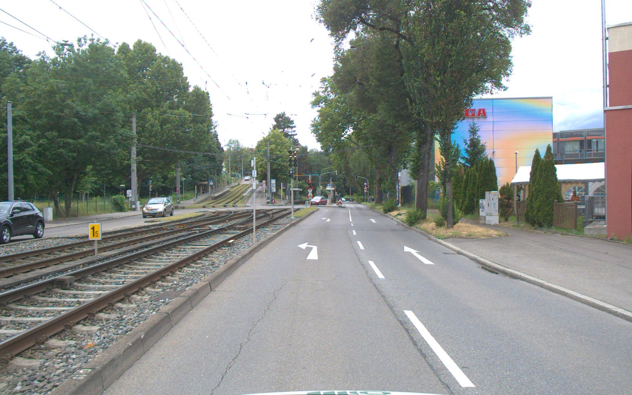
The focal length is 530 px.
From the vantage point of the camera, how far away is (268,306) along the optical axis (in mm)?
7535

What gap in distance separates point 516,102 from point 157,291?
62.7m

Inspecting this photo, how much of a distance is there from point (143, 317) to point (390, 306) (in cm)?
344

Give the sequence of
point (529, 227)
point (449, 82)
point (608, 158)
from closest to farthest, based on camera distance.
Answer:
point (608, 158), point (449, 82), point (529, 227)

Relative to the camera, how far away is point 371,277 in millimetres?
10671

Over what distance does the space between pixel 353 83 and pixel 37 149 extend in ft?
79.1

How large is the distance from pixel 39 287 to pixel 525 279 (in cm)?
911

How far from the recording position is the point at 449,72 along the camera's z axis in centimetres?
2016

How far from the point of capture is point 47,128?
39.4 m

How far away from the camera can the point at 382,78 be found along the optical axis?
92.9 feet

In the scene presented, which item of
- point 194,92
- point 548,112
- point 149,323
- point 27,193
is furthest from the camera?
point 194,92

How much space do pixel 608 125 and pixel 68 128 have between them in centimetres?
3606

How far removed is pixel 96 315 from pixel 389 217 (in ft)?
118

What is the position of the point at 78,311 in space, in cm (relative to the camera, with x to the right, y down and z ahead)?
(-341, 158, 747)

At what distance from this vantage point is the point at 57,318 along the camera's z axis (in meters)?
7.08

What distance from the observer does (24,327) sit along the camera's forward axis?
662 cm

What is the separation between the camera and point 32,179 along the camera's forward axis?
36.7 m

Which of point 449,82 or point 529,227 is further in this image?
point 529,227

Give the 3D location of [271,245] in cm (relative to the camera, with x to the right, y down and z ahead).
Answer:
(-160, 157, 1702)

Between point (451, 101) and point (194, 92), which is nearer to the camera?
point (451, 101)

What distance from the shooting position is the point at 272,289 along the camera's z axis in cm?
895

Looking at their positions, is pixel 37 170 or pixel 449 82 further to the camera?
pixel 37 170

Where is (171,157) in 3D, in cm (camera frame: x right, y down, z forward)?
(-2025, -478, 7203)
